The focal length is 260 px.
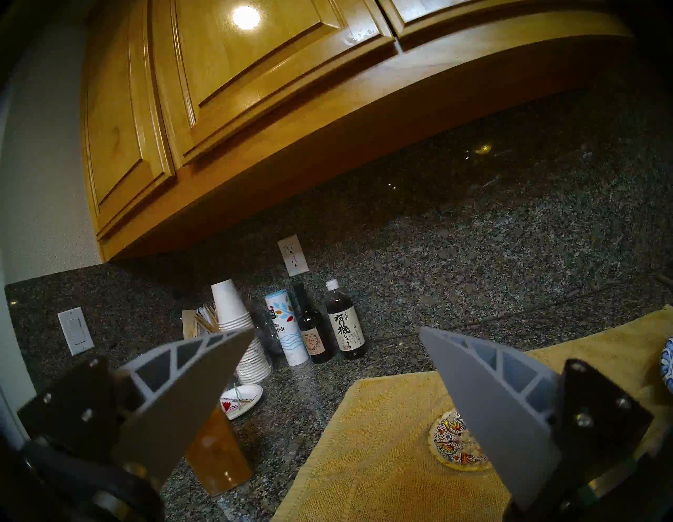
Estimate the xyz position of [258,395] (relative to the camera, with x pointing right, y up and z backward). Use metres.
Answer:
(-0.182, -0.311, -0.571)

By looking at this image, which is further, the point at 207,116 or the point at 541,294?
the point at 541,294

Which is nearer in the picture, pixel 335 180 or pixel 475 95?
pixel 475 95

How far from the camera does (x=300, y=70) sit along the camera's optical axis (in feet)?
1.104

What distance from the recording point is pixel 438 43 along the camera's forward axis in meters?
0.288

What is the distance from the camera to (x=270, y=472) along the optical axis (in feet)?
1.103

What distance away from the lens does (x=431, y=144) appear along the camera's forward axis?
22.14 inches

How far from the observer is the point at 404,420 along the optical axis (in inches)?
14.16

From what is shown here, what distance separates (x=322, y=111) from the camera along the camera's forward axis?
1.180 ft

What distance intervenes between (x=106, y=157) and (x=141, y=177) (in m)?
0.186

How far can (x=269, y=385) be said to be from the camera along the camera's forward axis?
632 millimetres

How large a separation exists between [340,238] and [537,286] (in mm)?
484

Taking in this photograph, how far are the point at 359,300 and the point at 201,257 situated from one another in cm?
57.9

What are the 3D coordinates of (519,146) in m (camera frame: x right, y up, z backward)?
(0.401, 0.252, -0.497)

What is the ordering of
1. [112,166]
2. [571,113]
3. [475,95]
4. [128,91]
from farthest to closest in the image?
[112,166] → [128,91] → [571,113] → [475,95]

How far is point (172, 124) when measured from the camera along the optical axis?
17.33 inches

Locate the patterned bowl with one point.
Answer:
[667, 367]

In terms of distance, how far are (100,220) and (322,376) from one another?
72.5 cm
